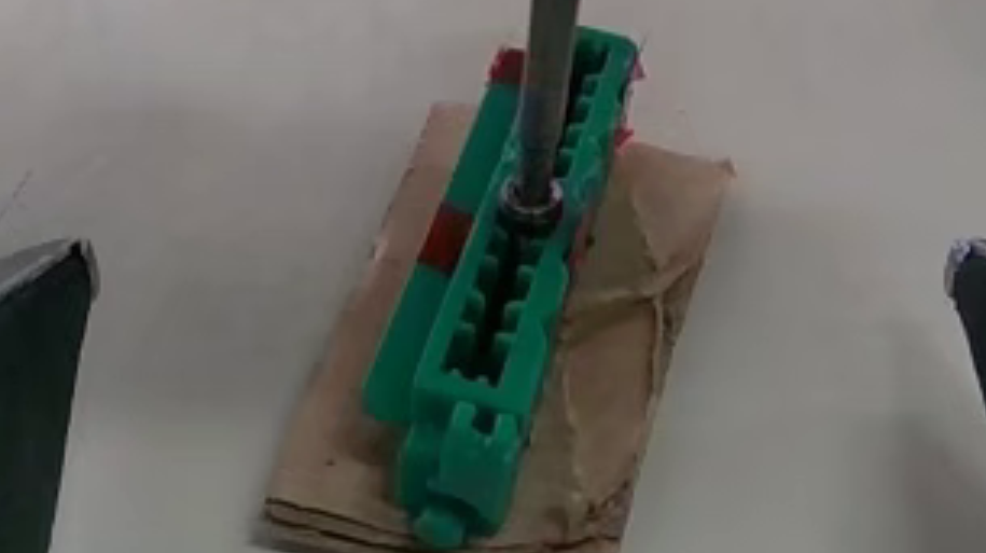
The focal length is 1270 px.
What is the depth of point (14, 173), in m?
0.124
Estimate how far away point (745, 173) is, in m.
0.121
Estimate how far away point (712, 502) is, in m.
0.097
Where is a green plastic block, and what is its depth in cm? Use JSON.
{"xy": [467, 350], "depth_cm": 9.5}
